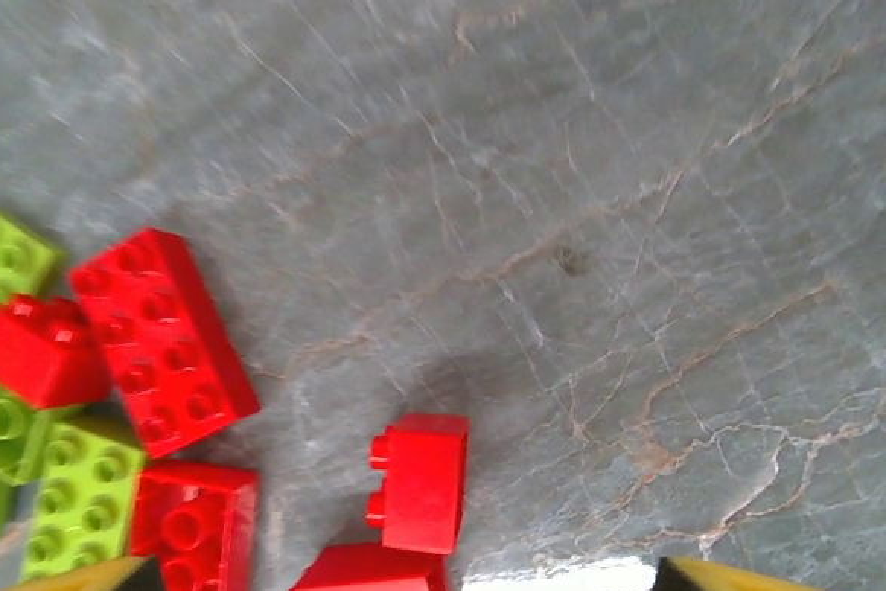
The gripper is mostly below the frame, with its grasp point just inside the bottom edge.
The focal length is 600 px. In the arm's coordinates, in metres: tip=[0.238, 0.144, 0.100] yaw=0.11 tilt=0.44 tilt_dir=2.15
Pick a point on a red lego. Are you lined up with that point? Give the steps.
Red lego: pixel (183, 384)
Going straight down, the gripper lands at: (455, 482)
Offset right in the picture ≈ -0.083 m
Offset up in the picture ≈ 0.021 m
Picture right, in the arm's axes = (cos(yaw), sin(yaw)) = (cos(0.11), sin(0.11)) = (0.994, 0.110)
Picture up, in the arm's axes = (-sin(yaw), cos(yaw)) = (-0.110, 0.994)
Move = offset right × picture right + offset up × picture up = -0.083 × (0.994, 0.110) + 0.021 × (-0.110, 0.994) = (-0.085, 0.012) m
Target = tip + move = (0.238, 0.144) + (-0.085, 0.012) = (0.153, 0.156) m
Length of the move = √((-0.085)² + 0.012²) = 0.086 m
Lined up (within 0.02 m)? 0.086 ≥ 0.02, so no
